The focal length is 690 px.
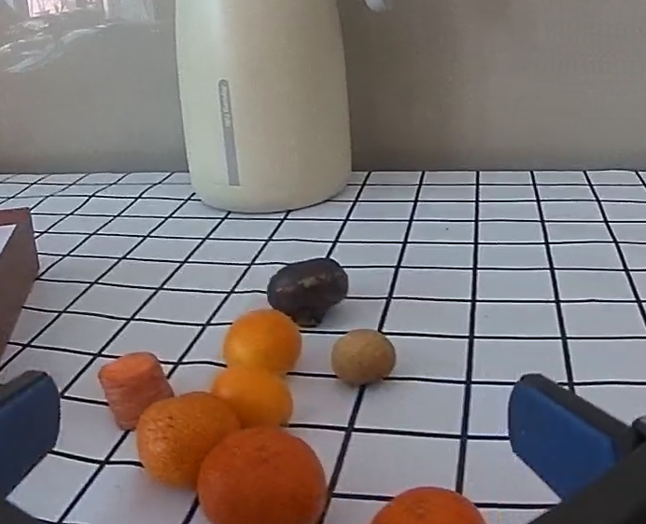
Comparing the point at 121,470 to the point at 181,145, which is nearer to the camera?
the point at 121,470

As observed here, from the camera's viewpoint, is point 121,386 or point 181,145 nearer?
point 121,386

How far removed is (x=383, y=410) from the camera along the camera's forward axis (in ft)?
0.95

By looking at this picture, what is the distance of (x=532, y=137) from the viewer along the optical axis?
22.83 inches

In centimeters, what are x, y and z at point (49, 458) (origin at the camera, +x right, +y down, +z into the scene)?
(-11.2, 8.3, 26.7)

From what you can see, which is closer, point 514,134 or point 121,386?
point 121,386

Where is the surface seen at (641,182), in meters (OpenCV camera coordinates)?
(0.260, -0.061, 0.524)

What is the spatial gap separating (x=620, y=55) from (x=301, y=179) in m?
0.29

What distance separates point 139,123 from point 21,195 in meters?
0.14

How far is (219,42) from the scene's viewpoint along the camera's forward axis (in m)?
0.47

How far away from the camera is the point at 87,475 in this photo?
25.7cm

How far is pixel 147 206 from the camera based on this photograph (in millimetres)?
550

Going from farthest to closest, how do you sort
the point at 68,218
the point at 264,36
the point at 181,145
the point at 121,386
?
the point at 181,145 → the point at 68,218 → the point at 264,36 → the point at 121,386

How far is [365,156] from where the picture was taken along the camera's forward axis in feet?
2.04

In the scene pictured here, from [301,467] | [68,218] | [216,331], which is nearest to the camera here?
[301,467]

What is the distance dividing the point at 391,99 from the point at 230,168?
0.17 metres

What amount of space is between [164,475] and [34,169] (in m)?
0.57

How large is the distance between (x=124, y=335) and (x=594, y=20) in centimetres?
44.5

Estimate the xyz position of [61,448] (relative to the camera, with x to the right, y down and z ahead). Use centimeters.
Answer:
(-10.9, 8.0, 27.3)

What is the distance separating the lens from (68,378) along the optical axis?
324mm

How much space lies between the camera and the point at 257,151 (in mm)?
494

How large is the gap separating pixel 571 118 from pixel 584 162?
0.04m

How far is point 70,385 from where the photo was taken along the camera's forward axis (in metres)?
0.32
